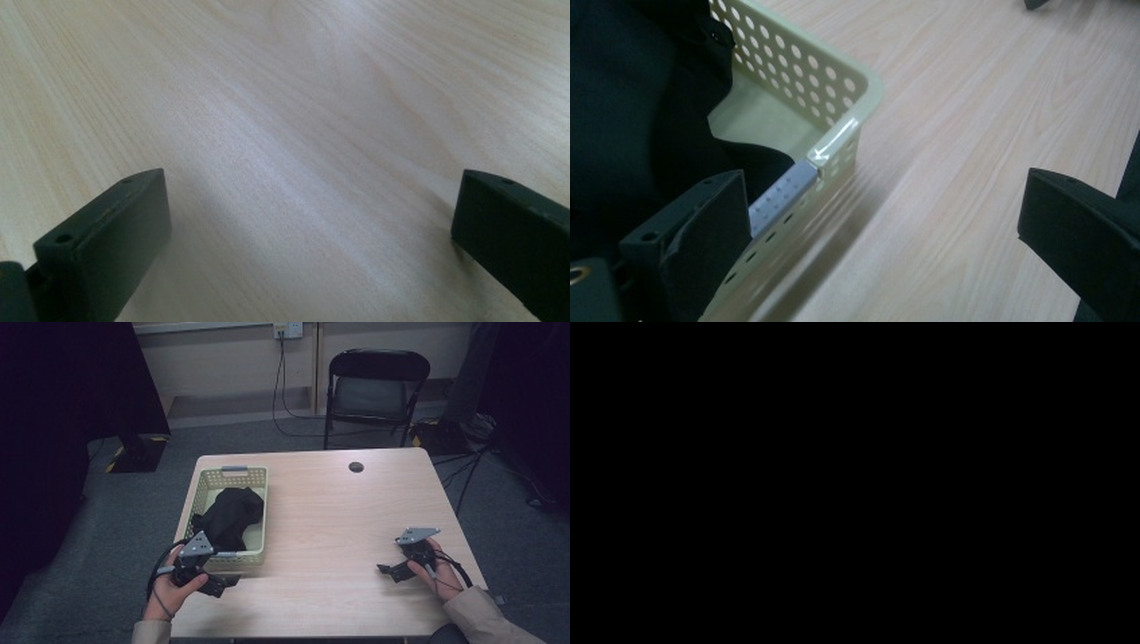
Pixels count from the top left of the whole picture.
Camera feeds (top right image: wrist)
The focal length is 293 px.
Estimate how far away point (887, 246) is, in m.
0.201
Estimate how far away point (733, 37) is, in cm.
23.2
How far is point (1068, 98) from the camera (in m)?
0.282
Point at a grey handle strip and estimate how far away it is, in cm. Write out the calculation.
Location: (783, 198)
Edge pixels: (769, 188), (787, 206)
Apparent size = √((787 − 769)² + (206 − 188)²) = 25 px
Actual size ≈ 1.1 cm
Distance from the camera = focal length × actual size / apparent size = 293 × 1.1 / 25 = 12.9 cm
